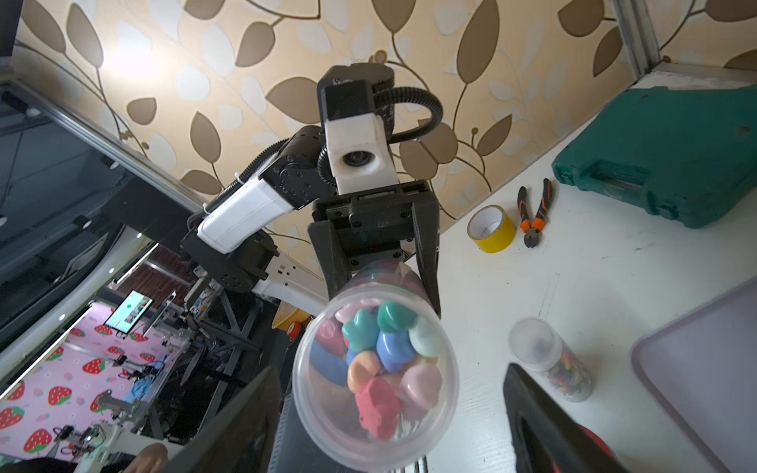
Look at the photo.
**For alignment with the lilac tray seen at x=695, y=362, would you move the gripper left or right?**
right

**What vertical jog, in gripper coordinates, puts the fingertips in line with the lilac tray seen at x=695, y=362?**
down 15.9 cm

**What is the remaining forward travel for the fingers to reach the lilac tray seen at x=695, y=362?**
about 13.8 cm

